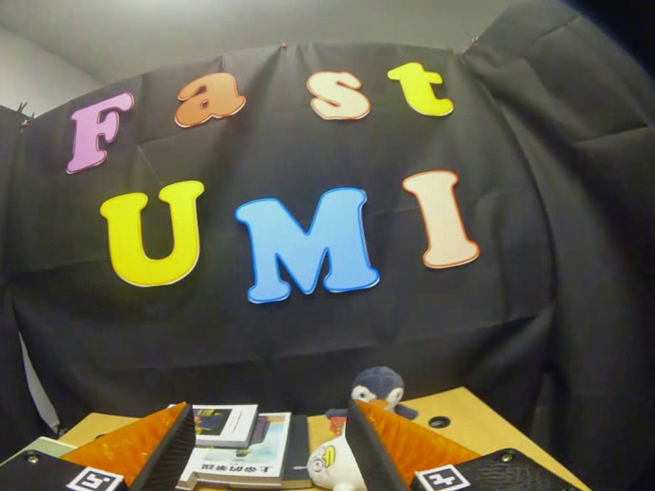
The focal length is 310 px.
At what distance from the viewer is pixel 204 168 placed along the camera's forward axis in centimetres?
82.8

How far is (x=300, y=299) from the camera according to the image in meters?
0.80

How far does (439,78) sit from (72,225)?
4.608 ft

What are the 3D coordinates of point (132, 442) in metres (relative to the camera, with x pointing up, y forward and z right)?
(-0.081, 0.073, -0.068)

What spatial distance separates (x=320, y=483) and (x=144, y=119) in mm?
1240

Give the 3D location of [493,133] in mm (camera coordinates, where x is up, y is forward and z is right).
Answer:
(449, 884, 577)

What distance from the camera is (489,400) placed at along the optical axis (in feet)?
2.37

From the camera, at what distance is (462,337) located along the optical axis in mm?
774

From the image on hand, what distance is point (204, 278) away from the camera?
0.79 metres

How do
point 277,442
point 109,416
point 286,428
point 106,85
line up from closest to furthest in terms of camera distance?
point 277,442, point 286,428, point 109,416, point 106,85

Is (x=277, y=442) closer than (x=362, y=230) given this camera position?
Yes

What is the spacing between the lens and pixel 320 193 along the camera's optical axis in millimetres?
838

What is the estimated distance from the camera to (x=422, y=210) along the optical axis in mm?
836

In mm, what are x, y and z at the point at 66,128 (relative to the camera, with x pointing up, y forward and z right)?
(596, 824, -983)

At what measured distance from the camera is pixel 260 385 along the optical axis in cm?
76.6

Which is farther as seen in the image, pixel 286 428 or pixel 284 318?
pixel 284 318

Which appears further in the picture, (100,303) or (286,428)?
(100,303)

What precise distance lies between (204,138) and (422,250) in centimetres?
73.0

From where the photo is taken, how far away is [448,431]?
542mm

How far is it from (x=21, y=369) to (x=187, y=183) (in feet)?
3.43

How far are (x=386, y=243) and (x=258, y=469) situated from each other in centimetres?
67.8

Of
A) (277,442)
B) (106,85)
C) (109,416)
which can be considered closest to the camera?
(277,442)

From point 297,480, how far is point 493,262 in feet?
2.61
